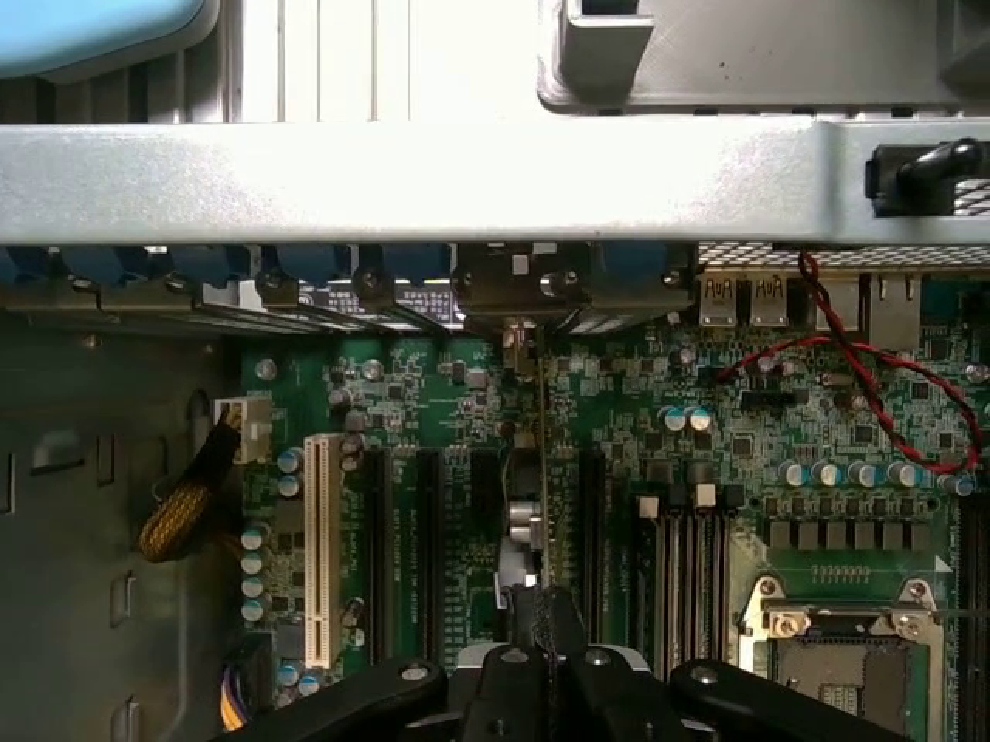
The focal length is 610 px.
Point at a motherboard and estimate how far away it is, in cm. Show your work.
Position in the image: (740, 521)
Opposite edges: (244, 498), (971, 537)
Apparent size = sqrt((971 - 244)^2 + (537 - 498)^2) = 728 px
True size ≈ 28.0 cm
Depth = focal length * true size / apparent size = 610 * 28.0 / 728 = 23.5 cm
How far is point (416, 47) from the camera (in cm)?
25.2
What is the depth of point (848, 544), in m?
0.225
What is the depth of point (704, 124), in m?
0.081
